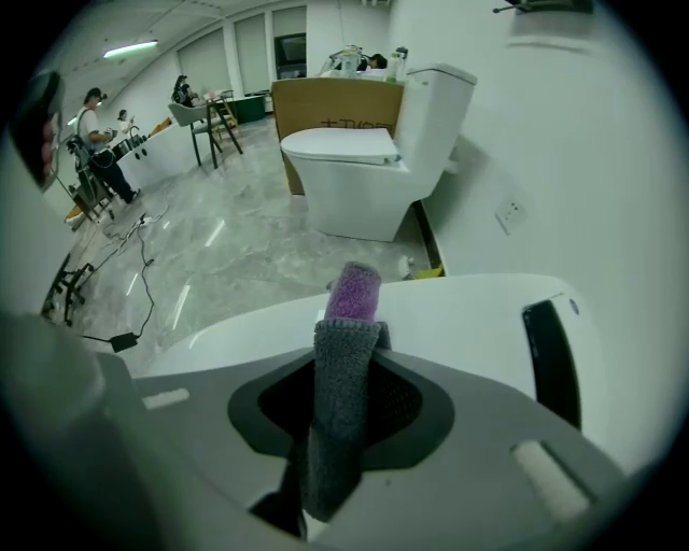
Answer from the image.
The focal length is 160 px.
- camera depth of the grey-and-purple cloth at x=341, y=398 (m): 0.074
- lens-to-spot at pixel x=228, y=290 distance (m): 0.640
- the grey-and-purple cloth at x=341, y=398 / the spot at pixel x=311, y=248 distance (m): 0.745
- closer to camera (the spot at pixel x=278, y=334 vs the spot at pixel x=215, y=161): spot at pixel x=278, y=334
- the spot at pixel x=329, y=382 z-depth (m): 0.077
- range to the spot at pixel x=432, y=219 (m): 0.772
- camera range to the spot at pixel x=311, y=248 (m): 0.784
